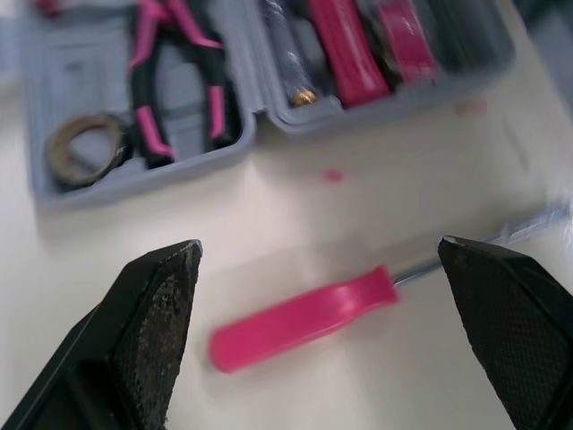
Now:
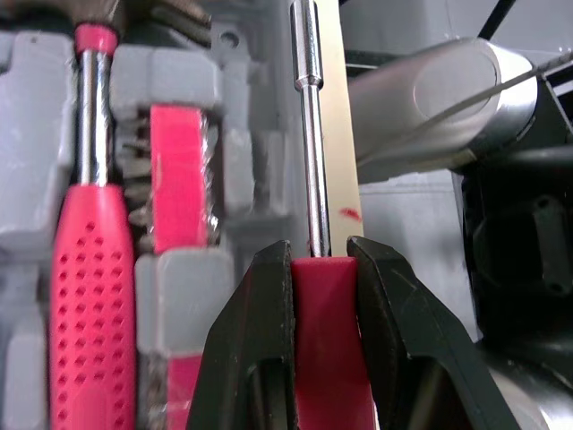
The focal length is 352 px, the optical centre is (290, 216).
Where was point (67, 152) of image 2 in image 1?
out of view
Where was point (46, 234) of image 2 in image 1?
out of view
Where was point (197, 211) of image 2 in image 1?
out of view
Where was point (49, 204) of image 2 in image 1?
out of view
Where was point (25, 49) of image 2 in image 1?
out of view
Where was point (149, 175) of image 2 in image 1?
out of view
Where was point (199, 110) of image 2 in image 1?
out of view
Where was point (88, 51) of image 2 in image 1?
out of view
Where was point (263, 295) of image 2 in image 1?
on the gripper
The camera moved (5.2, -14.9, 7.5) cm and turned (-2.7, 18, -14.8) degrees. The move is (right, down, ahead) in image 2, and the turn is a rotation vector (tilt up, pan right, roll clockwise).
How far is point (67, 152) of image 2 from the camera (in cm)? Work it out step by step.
In image 1: out of view, so can't triangulate
Depth ≈ 10.4 cm
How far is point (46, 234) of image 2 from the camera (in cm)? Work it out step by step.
In image 1: out of view, so can't triangulate
Depth ≈ 10.0 cm
